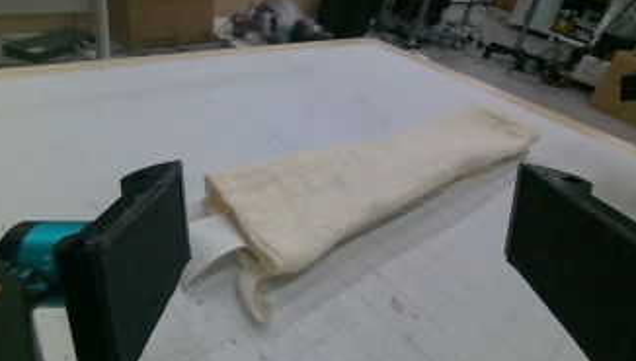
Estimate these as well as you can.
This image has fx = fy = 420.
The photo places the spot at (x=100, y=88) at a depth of 354 mm.
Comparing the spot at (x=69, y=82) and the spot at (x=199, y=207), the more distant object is the spot at (x=69, y=82).
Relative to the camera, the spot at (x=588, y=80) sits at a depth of 2945 mm.
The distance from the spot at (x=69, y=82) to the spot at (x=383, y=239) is 296 mm.
